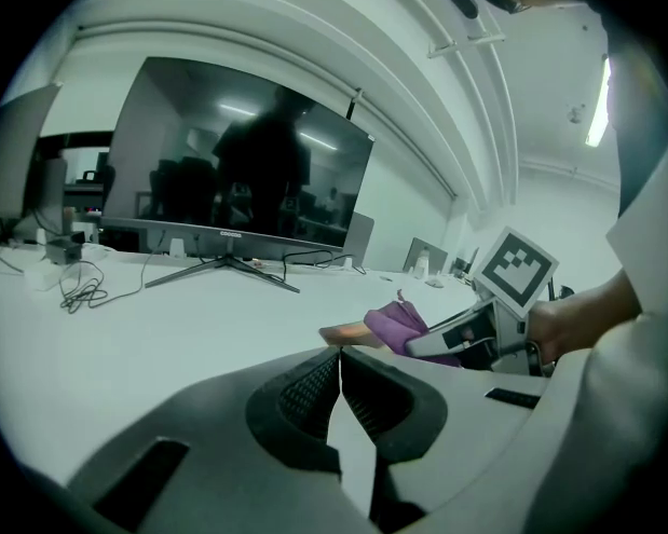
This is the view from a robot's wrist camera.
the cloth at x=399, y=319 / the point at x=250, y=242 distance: 0.46 m.
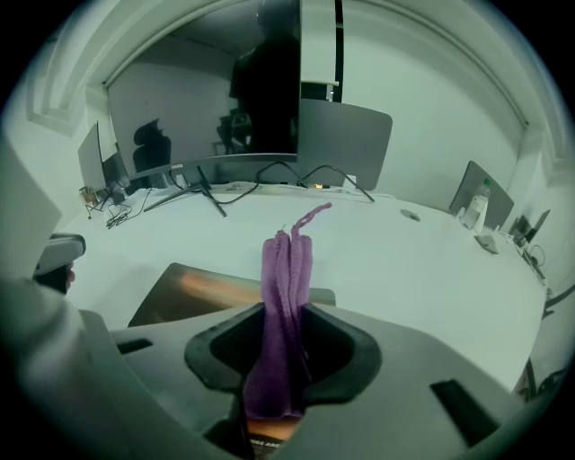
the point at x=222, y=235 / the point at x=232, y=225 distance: 0.03 m.
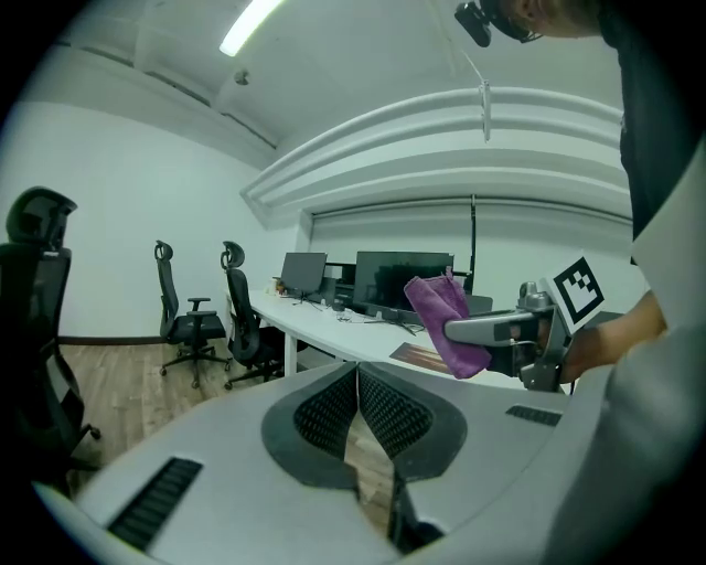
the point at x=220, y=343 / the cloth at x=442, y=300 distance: 2.41 m.
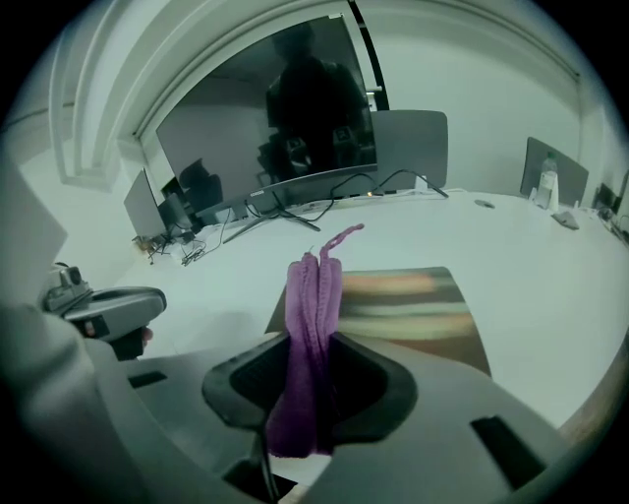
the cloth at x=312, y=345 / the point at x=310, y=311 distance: 0.02 m.
